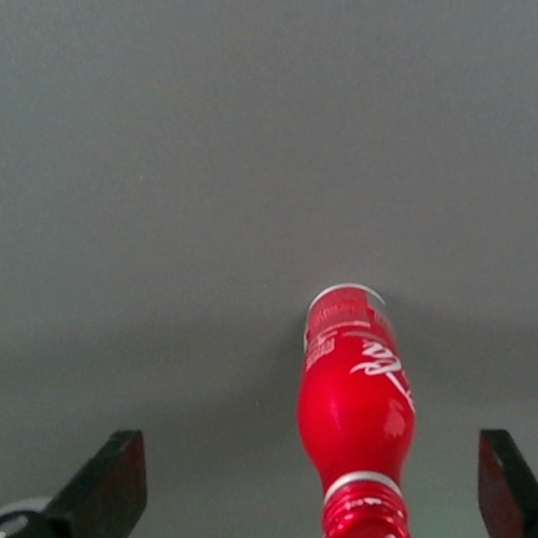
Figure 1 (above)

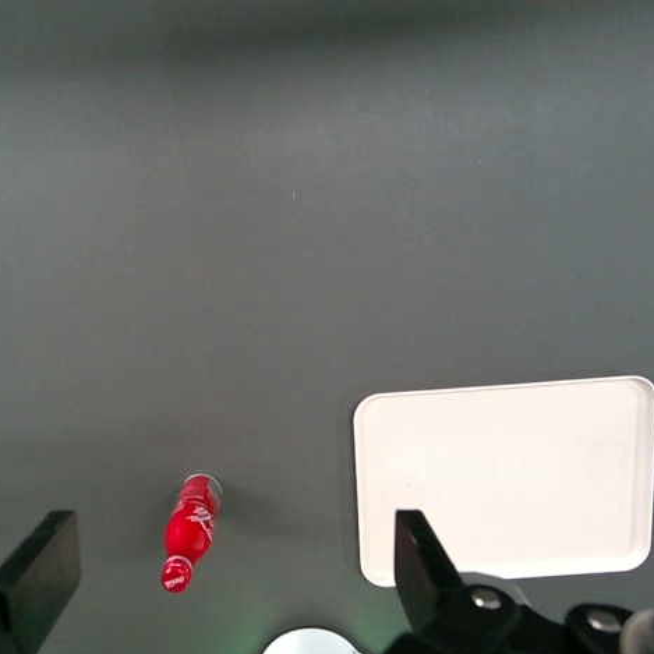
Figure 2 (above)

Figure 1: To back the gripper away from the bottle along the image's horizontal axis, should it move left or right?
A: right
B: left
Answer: B
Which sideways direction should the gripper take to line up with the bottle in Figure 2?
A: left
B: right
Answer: A
